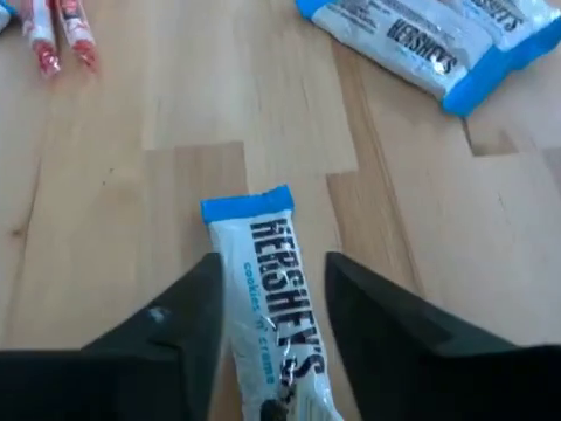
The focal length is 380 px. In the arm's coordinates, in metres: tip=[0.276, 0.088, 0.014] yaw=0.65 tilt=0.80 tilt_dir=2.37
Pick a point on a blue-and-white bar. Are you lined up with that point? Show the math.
Blue-and-white bar: pixel (272, 305)
Going straight down, the gripper lands at: (286, 286)
Offset right in the image ≈ -0.005 m
Offset up in the image ≈ -0.006 m
Image right, in the arm's axes = (cos(yaw), sin(yaw)) = (cos(0.65), sin(0.65)) = (0.796, 0.605)
Image up, in the arm's axes = (-sin(yaw), cos(yaw)) = (-0.605, 0.796)
Move = offset right × image right + offset up × image up = -0.005 × (0.796, 0.605) + (-0.006) × (-0.605, 0.796) = (0.000, -0.008) m
Goal = tip + move = (0.276, 0.088) + (0.000, -0.008) = (0.276, 0.080) m
Distance to move = √(0.000² + (-0.008)²) = 0.008 m
Lined up (within 0.02 m)? 0.008 < 0.02, so yes
